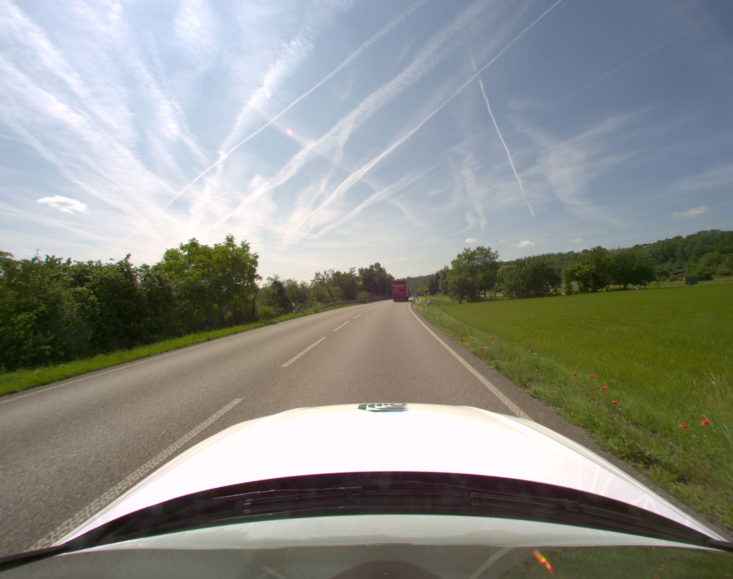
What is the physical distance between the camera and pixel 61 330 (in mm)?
8945

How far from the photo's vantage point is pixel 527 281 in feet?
211

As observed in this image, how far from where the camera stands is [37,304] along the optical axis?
8.91m

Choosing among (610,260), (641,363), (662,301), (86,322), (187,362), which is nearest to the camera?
(187,362)

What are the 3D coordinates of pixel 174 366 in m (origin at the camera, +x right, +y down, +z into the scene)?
(-4.21, 1.68, 6.78)

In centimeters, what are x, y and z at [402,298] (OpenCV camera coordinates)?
(708, 163, 5778)

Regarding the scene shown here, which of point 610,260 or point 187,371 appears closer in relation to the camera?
point 187,371

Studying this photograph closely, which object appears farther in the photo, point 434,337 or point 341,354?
point 434,337

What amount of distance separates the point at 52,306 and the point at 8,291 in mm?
1180

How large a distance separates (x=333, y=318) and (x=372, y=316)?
2.50m

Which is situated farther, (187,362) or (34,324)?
(34,324)

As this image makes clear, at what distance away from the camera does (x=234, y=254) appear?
20.1 meters

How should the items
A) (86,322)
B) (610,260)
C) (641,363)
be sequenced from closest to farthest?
1. (641,363)
2. (86,322)
3. (610,260)

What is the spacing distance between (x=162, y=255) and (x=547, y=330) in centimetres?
2257

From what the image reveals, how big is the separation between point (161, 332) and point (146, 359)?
5654mm

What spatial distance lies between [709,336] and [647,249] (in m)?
69.0

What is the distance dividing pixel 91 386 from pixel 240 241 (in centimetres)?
1424

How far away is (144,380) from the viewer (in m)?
5.69

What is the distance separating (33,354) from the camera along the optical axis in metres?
8.08

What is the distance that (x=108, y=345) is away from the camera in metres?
10.6

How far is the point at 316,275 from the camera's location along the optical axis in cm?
5805

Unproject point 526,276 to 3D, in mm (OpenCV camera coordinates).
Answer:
(37257, -2932, 68124)

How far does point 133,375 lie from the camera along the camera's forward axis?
20.2 ft
